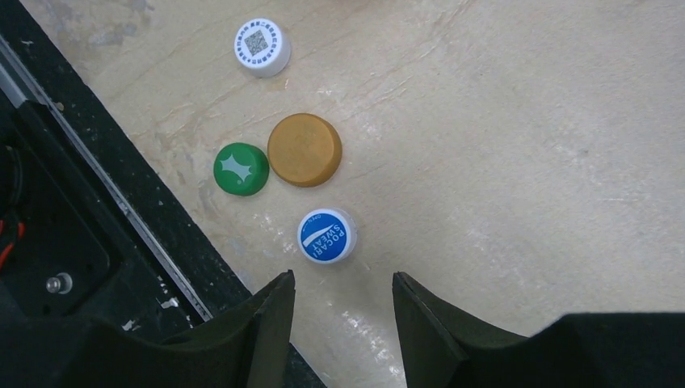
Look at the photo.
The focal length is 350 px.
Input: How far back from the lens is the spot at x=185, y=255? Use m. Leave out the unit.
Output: 0.214
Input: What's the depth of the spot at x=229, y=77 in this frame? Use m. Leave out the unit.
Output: 0.211
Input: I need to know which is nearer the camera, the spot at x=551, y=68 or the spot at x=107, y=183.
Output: spot at x=551, y=68
